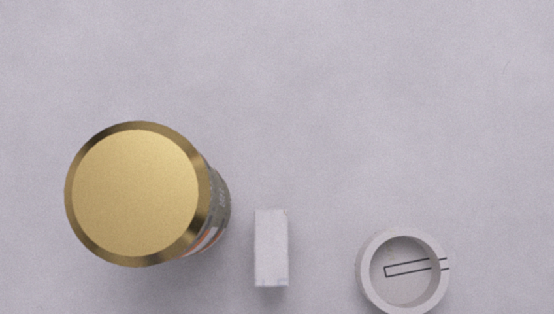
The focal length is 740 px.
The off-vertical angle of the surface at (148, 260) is 45°.
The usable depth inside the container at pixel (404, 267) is 0.022 metres.
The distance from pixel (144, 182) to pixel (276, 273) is 0.102 metres.
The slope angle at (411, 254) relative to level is 0°.
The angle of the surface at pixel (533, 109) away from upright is 90°.
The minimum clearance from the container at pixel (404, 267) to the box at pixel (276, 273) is 0.036 metres.
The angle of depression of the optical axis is 84°.
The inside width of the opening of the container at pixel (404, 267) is 0.035 metres.
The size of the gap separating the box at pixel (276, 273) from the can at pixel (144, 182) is 0.013 metres.
